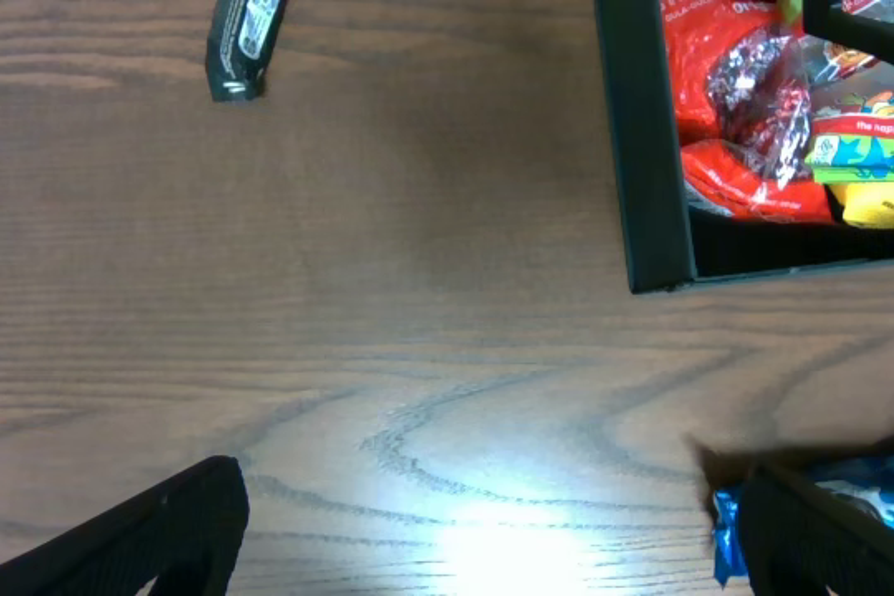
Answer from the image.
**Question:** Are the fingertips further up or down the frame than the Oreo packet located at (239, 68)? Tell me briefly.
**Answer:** The fingertips are further down in the frame.

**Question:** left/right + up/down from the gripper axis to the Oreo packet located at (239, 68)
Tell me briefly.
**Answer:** You'd move 131 mm left and 58 mm up.

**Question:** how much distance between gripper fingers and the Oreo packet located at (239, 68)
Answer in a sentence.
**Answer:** The Euclidean distance from the gripper fingertips to the Oreo packet located at (239, 68) is 275 mm.

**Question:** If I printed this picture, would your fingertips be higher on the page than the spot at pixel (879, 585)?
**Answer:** Yes.

